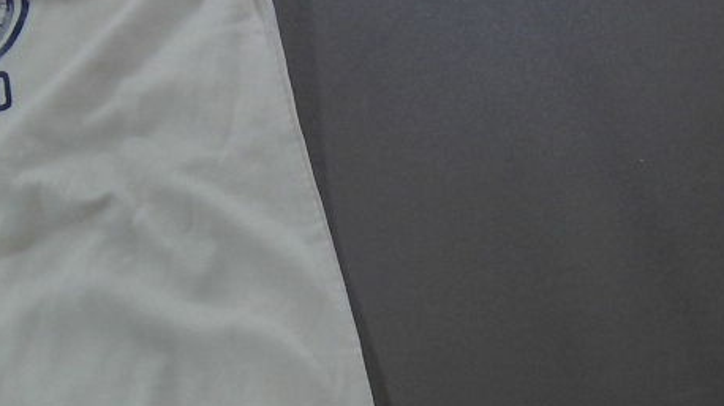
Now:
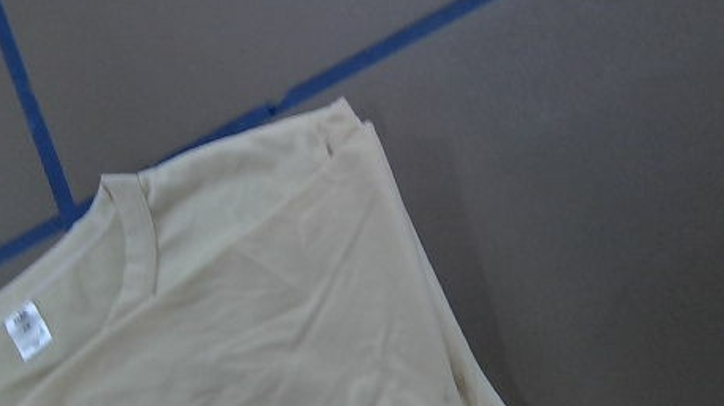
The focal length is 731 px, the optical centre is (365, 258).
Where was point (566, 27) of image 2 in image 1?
out of view
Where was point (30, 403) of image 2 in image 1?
out of view
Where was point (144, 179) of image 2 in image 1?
out of view
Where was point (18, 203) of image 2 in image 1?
out of view
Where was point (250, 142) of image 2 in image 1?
out of view
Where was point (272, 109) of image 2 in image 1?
out of view
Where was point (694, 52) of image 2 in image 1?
out of view
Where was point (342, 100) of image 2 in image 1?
out of view
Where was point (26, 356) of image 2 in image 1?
out of view
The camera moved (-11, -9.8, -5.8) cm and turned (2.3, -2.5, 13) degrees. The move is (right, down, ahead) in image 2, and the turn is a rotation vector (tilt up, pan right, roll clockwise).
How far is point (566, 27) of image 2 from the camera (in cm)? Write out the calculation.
Match in image 1: out of view, so can't triangulate
Depth ≈ 36.1 cm
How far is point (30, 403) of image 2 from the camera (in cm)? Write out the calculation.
Match in image 1: out of view, so can't triangulate
Depth ≈ 37.4 cm
